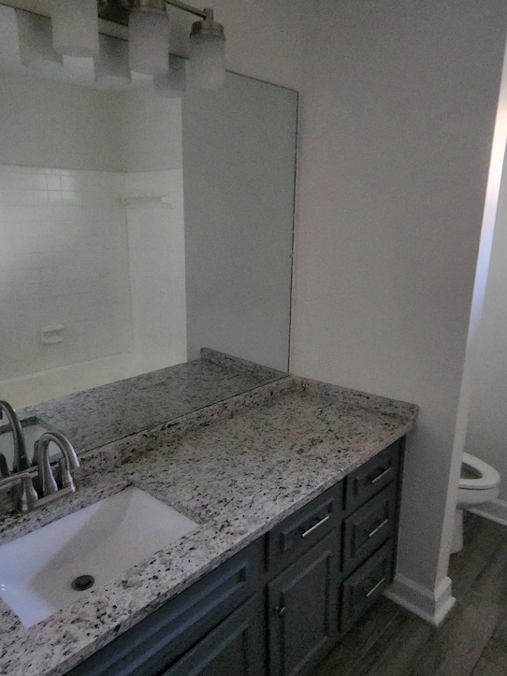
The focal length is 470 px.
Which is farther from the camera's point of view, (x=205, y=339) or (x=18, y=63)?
(x=205, y=339)

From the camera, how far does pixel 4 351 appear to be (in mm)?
1436

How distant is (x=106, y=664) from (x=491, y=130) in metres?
1.76

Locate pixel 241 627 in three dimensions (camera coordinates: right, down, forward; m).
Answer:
(-0.03, 0.76, 1.23)

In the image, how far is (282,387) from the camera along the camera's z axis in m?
2.13

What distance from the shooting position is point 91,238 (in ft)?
5.65

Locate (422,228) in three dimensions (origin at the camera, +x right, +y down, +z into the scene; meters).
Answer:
(0.61, -0.39, 1.69)

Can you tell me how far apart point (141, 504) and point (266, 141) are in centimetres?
149

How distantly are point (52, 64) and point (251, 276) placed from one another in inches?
42.1

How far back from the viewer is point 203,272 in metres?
2.09

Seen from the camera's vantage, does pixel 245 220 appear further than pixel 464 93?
Yes

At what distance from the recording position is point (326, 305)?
6.58 ft

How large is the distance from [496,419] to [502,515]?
525 millimetres

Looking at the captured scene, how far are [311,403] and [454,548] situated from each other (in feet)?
3.53

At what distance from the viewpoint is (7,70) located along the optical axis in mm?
1296

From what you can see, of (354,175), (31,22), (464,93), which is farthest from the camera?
(354,175)

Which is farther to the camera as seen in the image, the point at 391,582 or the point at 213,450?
the point at 391,582

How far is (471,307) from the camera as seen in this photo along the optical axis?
1.62 meters

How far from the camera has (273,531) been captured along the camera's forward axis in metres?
1.29

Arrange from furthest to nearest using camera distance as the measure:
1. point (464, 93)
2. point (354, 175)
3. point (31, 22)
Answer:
point (354, 175) → point (464, 93) → point (31, 22)

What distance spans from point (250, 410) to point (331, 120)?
121cm

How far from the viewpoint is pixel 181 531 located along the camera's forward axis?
1250 millimetres

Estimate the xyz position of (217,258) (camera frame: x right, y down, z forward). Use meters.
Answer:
(-0.16, -0.35, 2.09)
